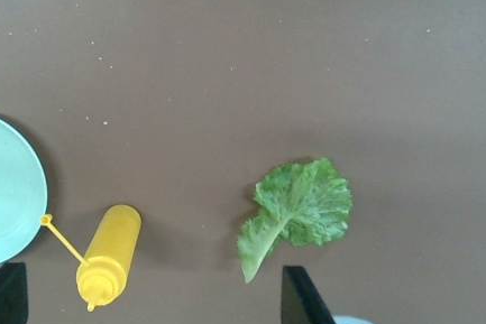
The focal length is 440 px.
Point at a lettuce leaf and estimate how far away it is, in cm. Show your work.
Pixel: (304, 198)
Endpoints: (240, 235), (346, 183)
Apparent size = sqrt((346 - 240)^2 + (235 - 183)^2) = 118 px
Physical size: about 14.4 cm
Distance from the camera = focal length * physical size / apparent size = 440 * 14.4 / 118 = 53.7 cm
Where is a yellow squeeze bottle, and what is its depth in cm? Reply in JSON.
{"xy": [102, 272], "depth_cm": 39.3}
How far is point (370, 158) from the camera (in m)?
0.527
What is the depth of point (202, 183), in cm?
53.4
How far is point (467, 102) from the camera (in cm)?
51.4
